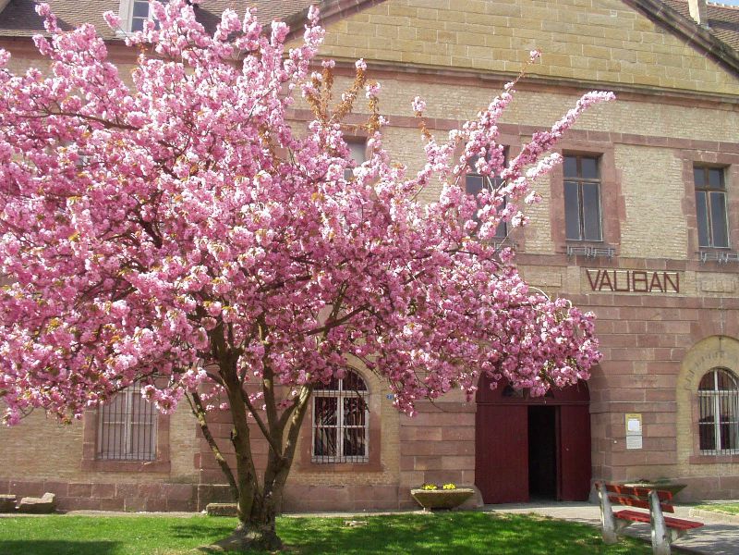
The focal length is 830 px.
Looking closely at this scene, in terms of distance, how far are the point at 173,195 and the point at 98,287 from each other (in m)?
1.12

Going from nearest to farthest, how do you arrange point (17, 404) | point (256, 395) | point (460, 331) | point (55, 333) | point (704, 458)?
point (55, 333)
point (17, 404)
point (460, 331)
point (256, 395)
point (704, 458)

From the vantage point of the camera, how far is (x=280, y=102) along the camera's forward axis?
9445 mm

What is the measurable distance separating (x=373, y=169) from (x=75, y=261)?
10.2ft

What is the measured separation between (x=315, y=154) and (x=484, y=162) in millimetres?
2235

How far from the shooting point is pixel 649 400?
15.3 m

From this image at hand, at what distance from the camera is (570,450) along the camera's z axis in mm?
15680

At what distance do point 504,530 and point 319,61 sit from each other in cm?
847

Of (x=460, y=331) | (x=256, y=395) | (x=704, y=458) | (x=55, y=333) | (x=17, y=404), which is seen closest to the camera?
(x=55, y=333)

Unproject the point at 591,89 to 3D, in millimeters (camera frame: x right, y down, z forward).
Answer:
(4283, -3624, 15938)

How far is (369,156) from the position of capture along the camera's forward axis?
567 inches

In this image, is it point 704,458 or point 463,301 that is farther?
point 704,458

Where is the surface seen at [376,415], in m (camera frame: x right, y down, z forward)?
(0.12, 2.40, 14.34)

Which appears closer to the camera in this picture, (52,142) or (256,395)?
(52,142)

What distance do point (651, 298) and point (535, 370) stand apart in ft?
19.0

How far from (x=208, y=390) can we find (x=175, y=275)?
714 cm

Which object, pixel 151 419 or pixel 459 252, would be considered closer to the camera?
pixel 459 252

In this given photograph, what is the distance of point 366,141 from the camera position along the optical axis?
49.6 ft

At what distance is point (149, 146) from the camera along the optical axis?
8289mm

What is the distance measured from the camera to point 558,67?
16.0 m

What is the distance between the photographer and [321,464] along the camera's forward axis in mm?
14086

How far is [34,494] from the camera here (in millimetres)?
13594

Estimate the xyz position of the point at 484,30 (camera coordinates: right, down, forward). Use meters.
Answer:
(2.20, -4.72, 15.80)
